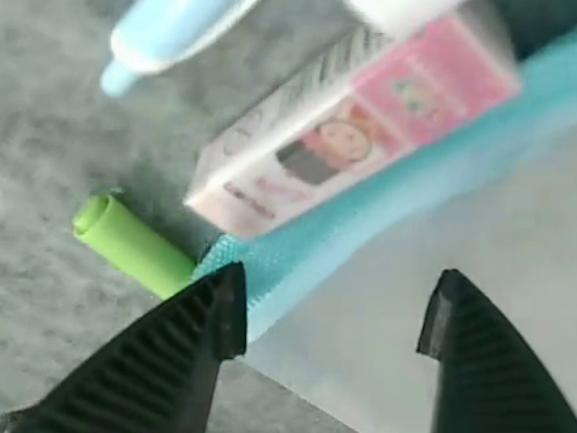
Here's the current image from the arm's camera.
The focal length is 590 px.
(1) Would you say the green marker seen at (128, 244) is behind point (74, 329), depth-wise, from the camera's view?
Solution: no
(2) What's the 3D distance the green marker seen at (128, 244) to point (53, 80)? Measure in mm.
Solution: 37 mm
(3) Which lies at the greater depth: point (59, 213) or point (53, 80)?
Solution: point (59, 213)
